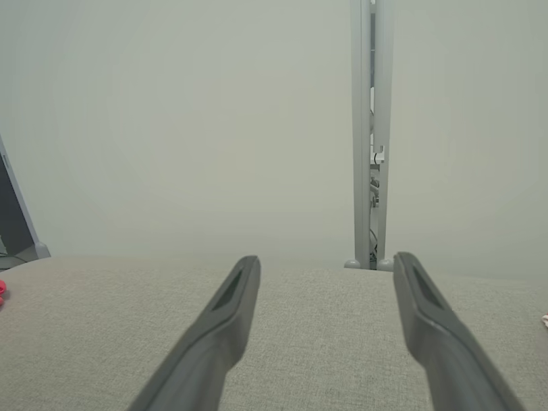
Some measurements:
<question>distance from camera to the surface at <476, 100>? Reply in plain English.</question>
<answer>The depth of the surface at <476, 100> is 57.3 cm.</answer>
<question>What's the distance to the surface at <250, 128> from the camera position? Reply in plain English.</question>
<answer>The distance from the camera to the surface at <250, 128> is 75.1 cm.</answer>
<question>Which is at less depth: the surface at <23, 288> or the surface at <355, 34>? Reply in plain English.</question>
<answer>The nearer to the camera, of the surface at <23, 288> and the surface at <355, 34>, is the surface at <23, 288>.</answer>
